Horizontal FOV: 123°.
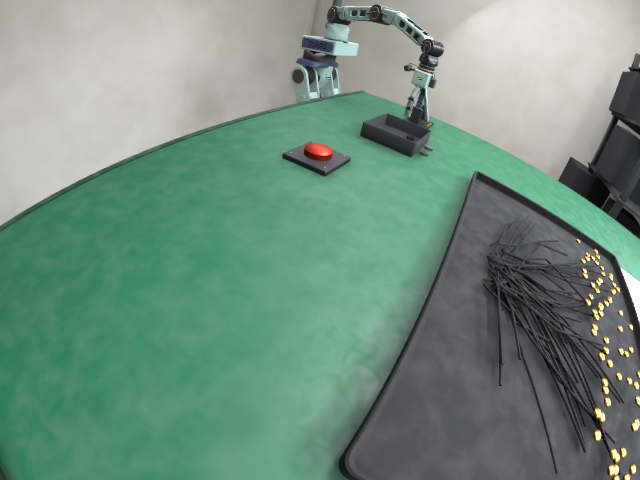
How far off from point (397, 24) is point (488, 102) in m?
1.77

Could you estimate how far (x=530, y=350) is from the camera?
14.33 inches

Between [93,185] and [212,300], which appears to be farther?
[93,185]

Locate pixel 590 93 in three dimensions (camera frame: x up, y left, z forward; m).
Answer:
(1.253, -2.314, 1.586)

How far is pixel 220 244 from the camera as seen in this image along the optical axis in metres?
0.44

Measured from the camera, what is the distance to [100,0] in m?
0.98

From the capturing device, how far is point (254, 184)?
58.5 centimetres

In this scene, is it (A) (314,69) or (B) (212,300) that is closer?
(B) (212,300)

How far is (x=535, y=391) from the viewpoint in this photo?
0.31m

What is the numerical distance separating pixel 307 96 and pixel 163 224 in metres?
1.28

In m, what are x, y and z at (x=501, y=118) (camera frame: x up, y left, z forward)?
(1.099, -1.641, 2.206)

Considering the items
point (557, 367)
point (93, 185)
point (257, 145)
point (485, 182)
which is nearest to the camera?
point (557, 367)

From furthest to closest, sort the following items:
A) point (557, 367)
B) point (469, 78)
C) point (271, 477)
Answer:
point (469, 78) > point (557, 367) > point (271, 477)

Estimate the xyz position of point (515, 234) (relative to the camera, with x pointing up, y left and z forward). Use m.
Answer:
(0.013, -0.472, 0.616)

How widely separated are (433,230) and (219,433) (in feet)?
1.67

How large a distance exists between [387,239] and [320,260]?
141 mm

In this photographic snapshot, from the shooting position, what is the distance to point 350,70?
275.7 cm

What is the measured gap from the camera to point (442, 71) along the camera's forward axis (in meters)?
2.29

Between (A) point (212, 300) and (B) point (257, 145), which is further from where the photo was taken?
(B) point (257, 145)

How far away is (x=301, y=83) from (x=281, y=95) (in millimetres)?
1675

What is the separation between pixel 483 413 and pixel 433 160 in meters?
0.76

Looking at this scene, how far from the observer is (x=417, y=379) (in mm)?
316

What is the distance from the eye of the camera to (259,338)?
13.25 inches
